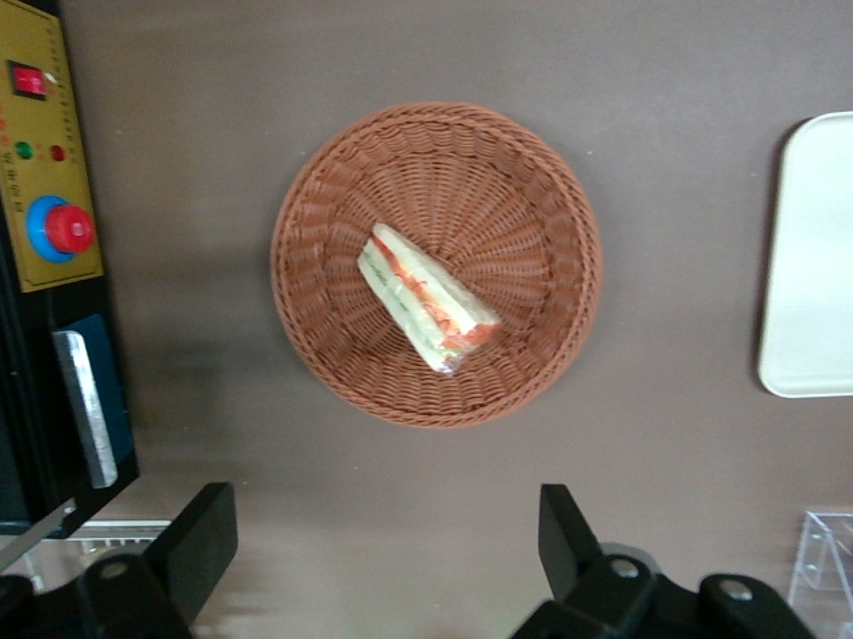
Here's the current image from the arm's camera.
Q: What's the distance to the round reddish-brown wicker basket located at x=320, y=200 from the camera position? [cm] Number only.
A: 46.9
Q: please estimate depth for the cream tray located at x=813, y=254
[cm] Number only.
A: 47.8
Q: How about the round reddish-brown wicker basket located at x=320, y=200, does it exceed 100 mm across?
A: Yep.
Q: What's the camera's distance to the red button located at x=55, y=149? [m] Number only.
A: 0.460
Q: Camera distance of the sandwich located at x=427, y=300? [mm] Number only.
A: 420
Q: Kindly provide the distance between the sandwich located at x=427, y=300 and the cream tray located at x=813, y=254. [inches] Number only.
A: 14.4
